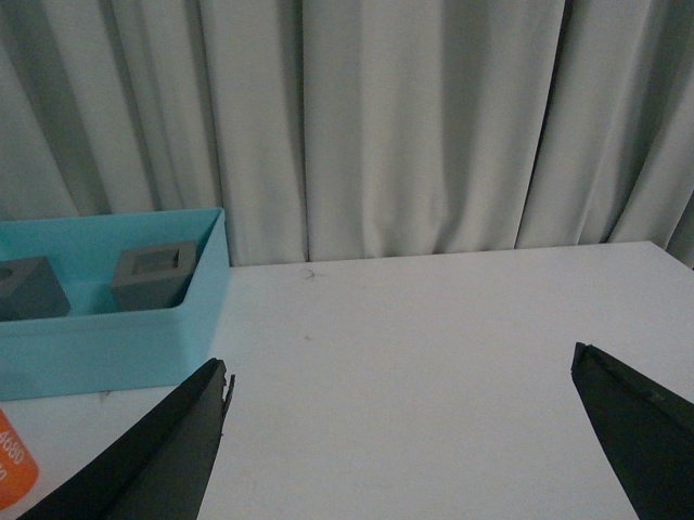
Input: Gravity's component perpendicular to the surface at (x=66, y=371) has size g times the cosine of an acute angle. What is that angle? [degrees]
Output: 85 deg
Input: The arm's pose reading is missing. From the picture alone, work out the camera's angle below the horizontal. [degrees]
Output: 31 deg
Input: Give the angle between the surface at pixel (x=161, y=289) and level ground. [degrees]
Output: 87 deg
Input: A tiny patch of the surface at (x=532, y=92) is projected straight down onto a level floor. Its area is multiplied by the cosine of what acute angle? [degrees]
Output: 86 deg
